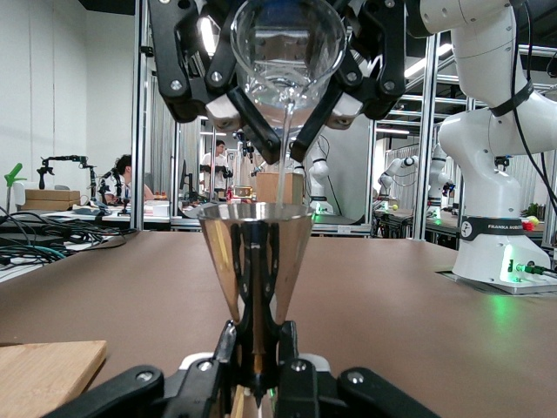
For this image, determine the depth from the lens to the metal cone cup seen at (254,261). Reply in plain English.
Along the camera's viewing axis, the metal cone cup seen at (254,261) is 11.8 cm out.
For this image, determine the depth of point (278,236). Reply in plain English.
Along the camera's viewing axis, point (278,236) is 11.7 cm out.
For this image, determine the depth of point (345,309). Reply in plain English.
Along the camera's viewing axis, point (345,309) is 55.8 cm out.
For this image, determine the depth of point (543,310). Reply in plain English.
Along the camera's viewing axis, point (543,310) is 59.4 cm out.
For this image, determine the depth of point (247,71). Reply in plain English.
Along the camera's viewing axis, point (247,71) is 19.7 cm out.
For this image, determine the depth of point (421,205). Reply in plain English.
Along the camera's viewing axis, point (421,205) is 145.8 cm out.
